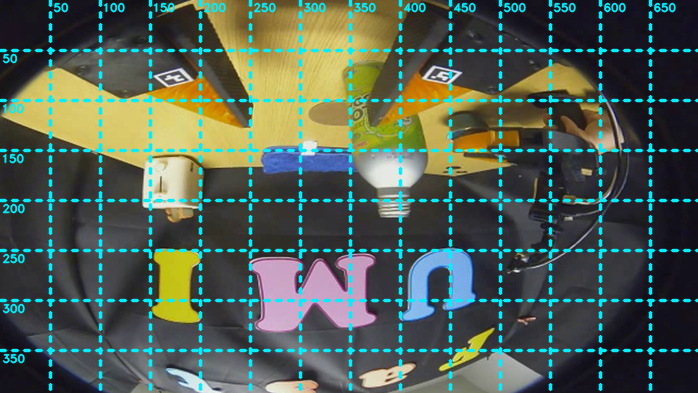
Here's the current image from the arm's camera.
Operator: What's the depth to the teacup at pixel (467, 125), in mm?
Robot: about 309 millimeters
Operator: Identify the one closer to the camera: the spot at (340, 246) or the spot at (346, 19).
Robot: the spot at (346, 19)
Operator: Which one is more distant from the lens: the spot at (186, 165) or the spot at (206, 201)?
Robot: the spot at (206, 201)
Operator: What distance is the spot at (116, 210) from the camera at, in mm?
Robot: about 473 millimeters
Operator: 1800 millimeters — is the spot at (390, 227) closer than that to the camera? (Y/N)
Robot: Y
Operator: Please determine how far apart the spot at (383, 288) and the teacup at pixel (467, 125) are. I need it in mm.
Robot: about 583 millimeters
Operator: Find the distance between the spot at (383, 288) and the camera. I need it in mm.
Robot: about 683 millimeters
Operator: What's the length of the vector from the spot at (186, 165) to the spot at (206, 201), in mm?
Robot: about 170 millimeters
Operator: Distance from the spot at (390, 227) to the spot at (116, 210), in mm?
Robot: about 900 millimeters
